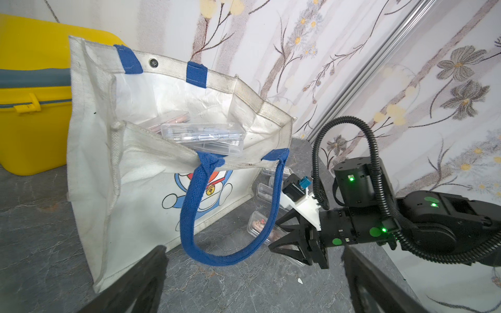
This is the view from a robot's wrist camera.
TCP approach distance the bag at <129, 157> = 64 mm
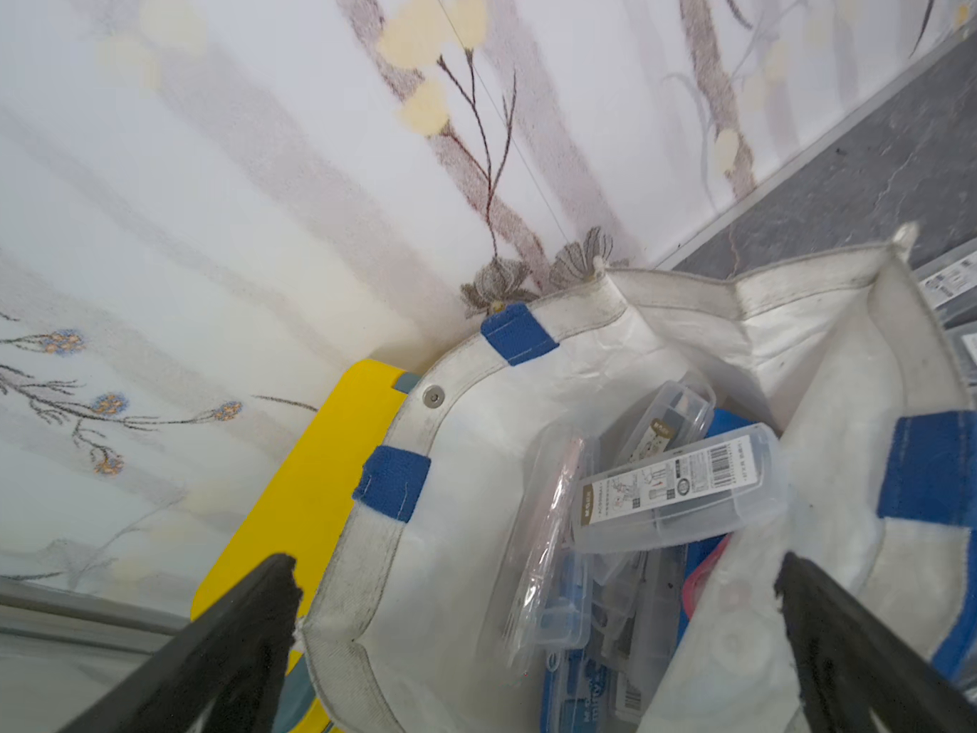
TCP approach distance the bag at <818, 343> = 145 mm
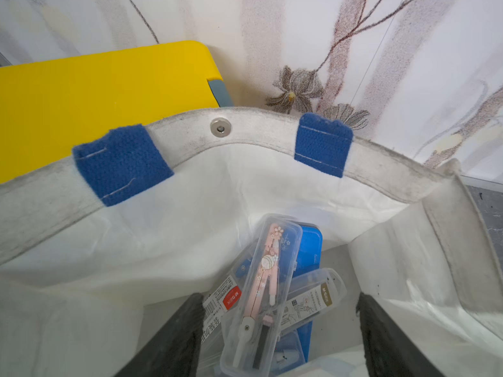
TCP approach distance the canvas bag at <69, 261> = 25 mm
